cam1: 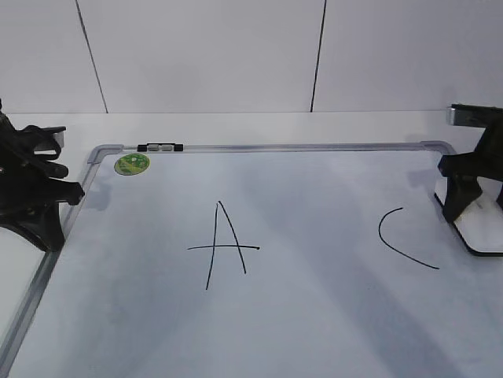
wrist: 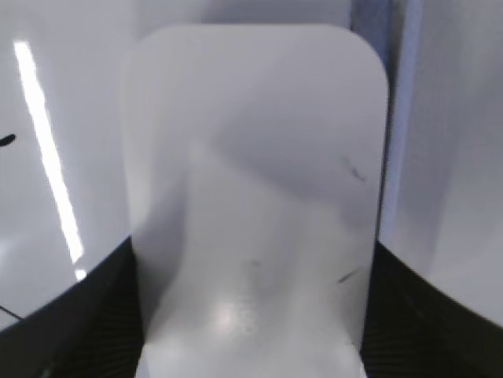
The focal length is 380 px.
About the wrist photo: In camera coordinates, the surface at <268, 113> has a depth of 8.5 cm.
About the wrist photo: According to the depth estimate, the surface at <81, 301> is 8.0 cm from the camera.
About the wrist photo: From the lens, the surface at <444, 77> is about 11.2 cm away.
